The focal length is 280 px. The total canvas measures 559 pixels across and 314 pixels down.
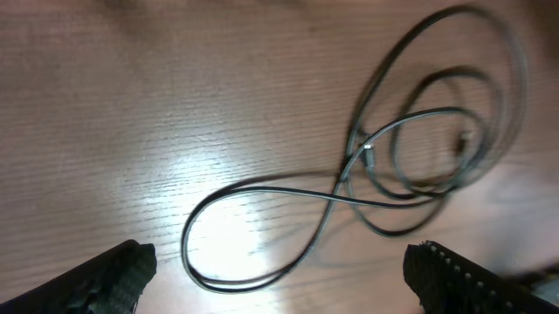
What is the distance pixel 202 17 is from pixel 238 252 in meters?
0.185

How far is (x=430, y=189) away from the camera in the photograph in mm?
297

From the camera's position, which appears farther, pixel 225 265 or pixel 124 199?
pixel 225 265

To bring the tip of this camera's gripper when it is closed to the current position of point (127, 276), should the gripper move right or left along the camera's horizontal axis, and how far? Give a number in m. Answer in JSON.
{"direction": "left", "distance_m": 0.047}

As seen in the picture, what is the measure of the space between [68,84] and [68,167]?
0.053 metres

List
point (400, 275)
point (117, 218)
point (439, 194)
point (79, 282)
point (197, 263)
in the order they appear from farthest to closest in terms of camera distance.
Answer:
point (400, 275) → point (439, 194) → point (197, 263) → point (117, 218) → point (79, 282)

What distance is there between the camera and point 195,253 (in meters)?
0.235

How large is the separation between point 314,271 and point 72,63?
0.857 ft

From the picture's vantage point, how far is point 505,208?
35.4cm

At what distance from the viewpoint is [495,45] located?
0.834ft

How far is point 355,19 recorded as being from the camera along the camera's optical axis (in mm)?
205

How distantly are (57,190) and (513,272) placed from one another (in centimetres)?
57.0

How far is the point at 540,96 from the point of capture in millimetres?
298

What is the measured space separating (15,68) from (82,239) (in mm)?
117

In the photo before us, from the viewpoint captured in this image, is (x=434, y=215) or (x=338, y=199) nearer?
(x=338, y=199)

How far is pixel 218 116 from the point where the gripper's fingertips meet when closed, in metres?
0.129

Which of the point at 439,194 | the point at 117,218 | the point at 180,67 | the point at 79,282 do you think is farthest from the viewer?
the point at 439,194

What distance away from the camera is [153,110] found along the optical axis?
0.185 m

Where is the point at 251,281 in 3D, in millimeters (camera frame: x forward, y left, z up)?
(265, 28, -116)

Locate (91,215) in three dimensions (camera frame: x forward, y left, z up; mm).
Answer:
(197, 133, -41)

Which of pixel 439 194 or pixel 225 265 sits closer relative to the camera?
pixel 225 265

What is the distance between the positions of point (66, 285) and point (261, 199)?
17.4 centimetres

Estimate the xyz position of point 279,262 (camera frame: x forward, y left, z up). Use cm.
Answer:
(26.7, 0.1, -9.9)

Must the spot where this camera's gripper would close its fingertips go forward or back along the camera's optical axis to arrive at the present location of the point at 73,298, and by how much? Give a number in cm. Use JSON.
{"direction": "back", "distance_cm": 2.9}

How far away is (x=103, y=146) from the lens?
0.600 feet

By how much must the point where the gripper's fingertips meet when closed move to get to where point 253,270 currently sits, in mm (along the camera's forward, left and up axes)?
(166, 25, -71)

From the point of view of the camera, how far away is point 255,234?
0.247 metres
